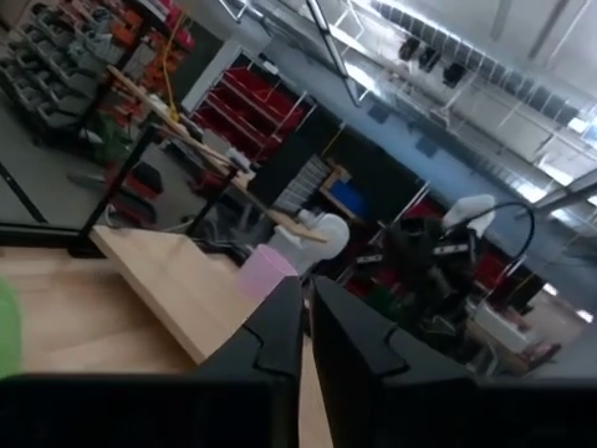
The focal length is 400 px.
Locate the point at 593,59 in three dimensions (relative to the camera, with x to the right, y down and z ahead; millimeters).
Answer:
(2079, -1164, 2984)

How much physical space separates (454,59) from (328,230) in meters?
2.05

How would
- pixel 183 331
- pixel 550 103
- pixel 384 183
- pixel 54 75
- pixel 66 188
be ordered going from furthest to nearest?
pixel 384 183 > pixel 550 103 > pixel 54 75 > pixel 66 188 > pixel 183 331

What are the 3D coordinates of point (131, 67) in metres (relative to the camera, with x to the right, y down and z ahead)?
(-1.251, -1.167, 2.926)

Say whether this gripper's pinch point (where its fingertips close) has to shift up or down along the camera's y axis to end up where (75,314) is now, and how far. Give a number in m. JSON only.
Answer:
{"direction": "down", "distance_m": 0.068}

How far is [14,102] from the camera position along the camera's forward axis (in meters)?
2.87

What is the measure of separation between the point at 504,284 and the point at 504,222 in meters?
0.69

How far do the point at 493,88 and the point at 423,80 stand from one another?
25.15 inches

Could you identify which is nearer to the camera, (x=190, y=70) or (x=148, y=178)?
(x=148, y=178)

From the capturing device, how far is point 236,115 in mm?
4638

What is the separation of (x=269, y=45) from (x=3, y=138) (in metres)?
3.21

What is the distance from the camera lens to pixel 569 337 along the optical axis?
381.2cm

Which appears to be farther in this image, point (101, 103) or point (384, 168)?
point (384, 168)

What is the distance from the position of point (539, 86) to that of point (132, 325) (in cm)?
370.8

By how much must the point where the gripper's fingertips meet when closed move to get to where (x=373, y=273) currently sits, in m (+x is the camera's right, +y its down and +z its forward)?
(0.115, 0.058, 0.537)

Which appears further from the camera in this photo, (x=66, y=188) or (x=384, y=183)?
(x=384, y=183)

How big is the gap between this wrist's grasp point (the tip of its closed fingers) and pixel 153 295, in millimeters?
346

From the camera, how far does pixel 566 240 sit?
3.95 metres

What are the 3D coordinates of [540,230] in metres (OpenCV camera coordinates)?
(2.307, 0.067, 4.000)

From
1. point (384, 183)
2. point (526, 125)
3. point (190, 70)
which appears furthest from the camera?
point (190, 70)

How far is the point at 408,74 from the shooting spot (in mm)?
4153

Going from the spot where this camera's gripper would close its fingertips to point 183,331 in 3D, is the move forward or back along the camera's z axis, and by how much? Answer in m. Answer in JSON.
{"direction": "forward", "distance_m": 0.287}

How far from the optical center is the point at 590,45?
293.4 centimetres

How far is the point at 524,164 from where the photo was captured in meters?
3.89

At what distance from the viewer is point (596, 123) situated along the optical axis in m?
3.17

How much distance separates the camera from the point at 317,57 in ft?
15.33

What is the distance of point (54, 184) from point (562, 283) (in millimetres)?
4342
